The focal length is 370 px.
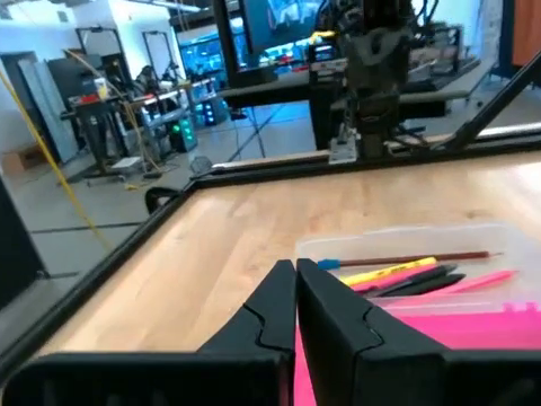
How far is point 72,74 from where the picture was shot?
3661mm

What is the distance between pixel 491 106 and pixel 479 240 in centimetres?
33.0

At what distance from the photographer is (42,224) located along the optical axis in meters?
3.03

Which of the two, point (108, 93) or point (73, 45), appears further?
point (73, 45)

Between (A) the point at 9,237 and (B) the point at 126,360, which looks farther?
(A) the point at 9,237

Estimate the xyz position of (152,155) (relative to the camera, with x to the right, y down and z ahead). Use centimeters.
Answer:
(-123.7, -50.1, 378.7)

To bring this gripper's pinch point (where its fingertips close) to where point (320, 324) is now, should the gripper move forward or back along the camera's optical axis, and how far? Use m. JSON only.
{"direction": "back", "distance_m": 0.033}

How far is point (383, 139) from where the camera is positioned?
2.248 feet

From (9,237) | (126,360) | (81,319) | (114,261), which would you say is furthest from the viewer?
(9,237)

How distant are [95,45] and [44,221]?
2237 millimetres

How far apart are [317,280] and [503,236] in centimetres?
39.4

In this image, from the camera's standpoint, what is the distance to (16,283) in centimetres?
200.2

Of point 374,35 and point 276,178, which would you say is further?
point 276,178

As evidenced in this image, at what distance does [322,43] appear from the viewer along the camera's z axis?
1.620 ft

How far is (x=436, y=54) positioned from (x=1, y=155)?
459.8 centimetres

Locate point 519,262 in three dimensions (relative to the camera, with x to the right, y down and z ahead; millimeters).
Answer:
(242, 58, 360)

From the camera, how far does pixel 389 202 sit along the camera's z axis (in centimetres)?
54.1

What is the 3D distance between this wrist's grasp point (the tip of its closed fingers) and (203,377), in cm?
7.6

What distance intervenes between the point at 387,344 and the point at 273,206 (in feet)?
1.78

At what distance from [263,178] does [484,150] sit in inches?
15.45

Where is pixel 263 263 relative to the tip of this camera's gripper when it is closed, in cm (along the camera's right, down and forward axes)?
(-1.6, 5.4, 33.7)

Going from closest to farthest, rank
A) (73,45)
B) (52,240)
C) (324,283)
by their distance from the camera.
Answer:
(324,283), (52,240), (73,45)

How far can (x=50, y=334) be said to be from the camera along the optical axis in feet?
1.26

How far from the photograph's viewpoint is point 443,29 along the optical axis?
44.6cm

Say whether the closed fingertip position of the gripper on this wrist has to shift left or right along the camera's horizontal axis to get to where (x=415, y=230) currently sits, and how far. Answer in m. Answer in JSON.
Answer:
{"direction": "right", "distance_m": 0.164}

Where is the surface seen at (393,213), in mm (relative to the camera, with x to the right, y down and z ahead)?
(168, 15, 504)

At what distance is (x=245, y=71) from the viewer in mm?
1175
